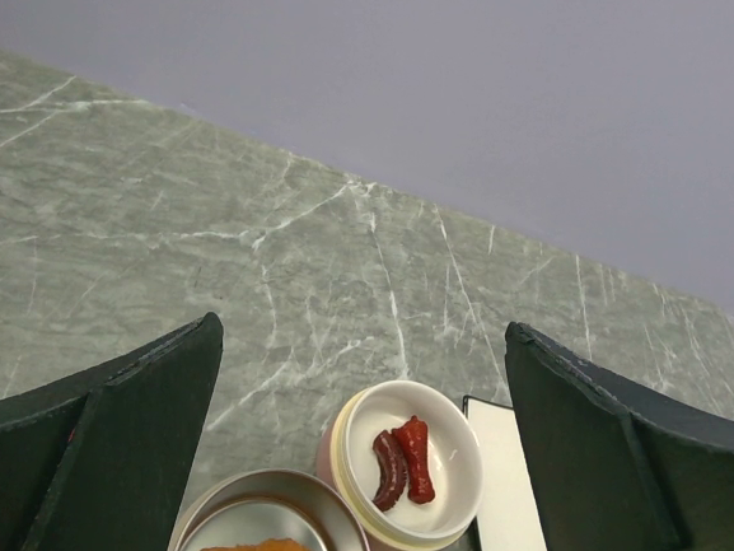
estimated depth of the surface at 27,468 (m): 0.071
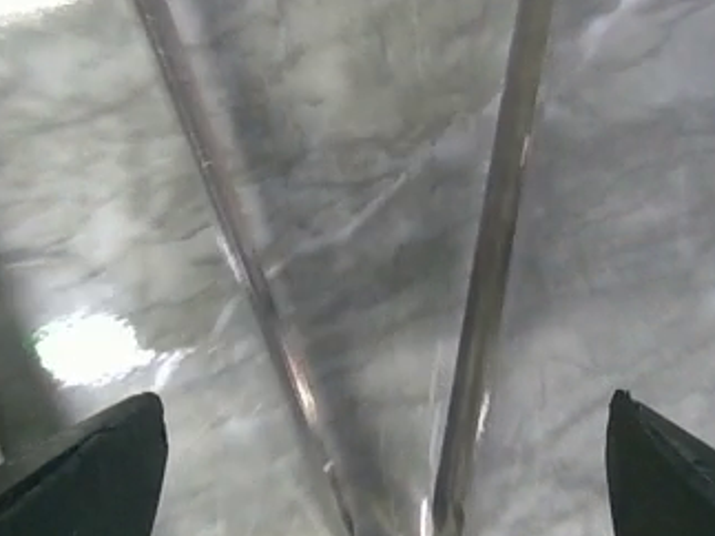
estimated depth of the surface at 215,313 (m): 0.185
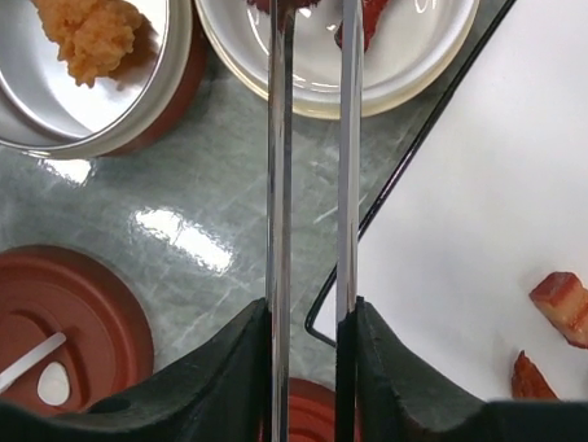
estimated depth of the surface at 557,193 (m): 0.238
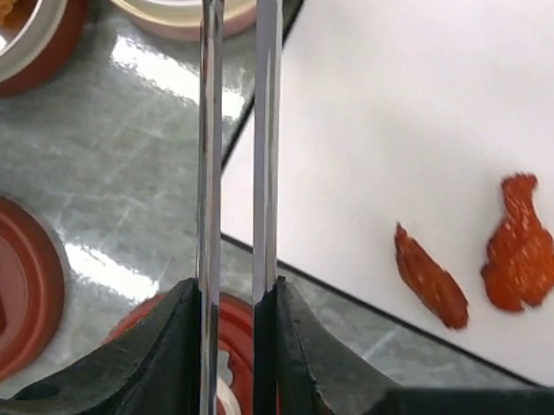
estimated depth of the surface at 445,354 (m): 0.312
